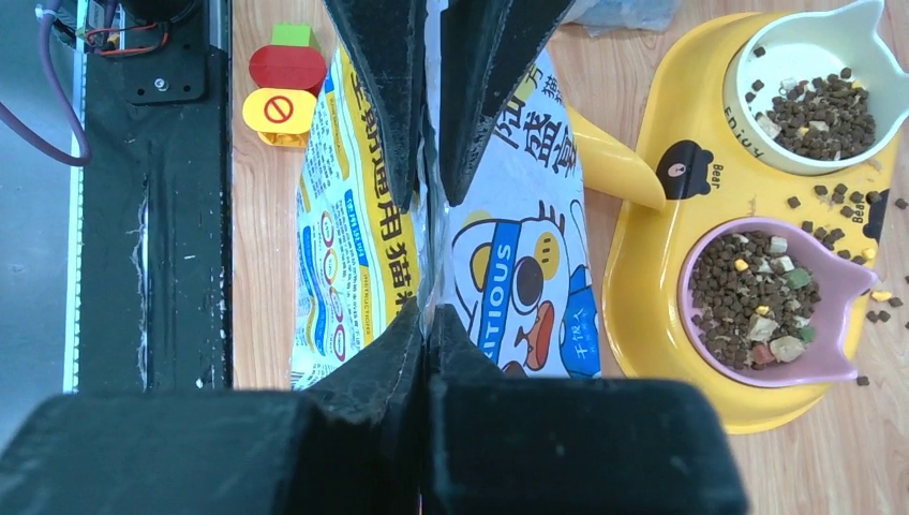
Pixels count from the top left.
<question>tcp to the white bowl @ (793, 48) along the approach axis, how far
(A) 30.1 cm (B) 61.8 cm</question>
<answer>(A) 30.1 cm</answer>
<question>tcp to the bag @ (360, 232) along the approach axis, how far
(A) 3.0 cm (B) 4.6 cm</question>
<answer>(B) 4.6 cm</answer>
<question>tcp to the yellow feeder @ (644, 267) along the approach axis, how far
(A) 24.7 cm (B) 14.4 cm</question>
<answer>(B) 14.4 cm</answer>
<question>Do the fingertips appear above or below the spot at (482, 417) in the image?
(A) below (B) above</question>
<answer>(B) above</answer>
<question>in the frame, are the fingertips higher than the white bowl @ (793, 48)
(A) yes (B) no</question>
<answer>(B) no</answer>
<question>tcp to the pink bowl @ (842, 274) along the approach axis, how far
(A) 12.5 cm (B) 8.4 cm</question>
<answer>(A) 12.5 cm</answer>
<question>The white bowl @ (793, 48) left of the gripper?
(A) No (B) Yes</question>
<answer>(A) No</answer>
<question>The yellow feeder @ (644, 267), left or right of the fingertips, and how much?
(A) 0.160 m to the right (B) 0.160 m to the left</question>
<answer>(A) 0.160 m to the right</answer>
